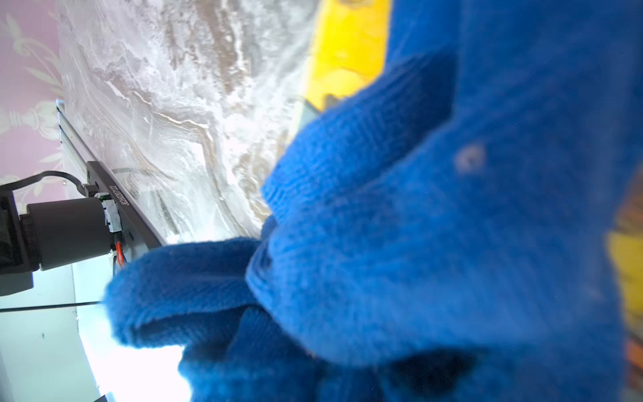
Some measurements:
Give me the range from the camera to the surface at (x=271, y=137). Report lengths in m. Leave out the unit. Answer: 0.116
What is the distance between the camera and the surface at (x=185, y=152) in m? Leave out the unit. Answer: 0.164
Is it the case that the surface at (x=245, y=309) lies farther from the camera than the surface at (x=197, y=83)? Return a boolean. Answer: false
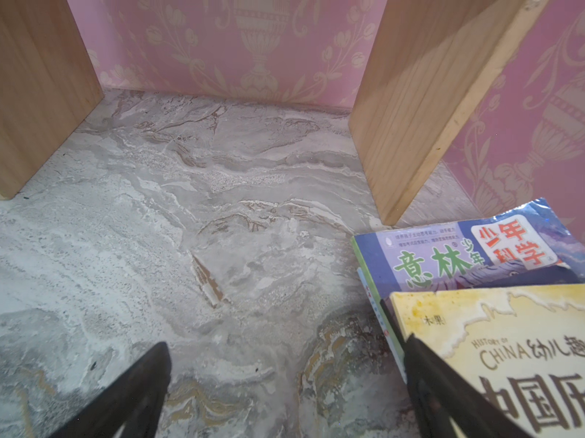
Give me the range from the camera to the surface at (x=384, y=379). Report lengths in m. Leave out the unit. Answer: 0.189
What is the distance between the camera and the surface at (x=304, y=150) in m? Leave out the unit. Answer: 0.360
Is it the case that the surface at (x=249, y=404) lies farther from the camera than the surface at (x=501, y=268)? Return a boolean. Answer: false
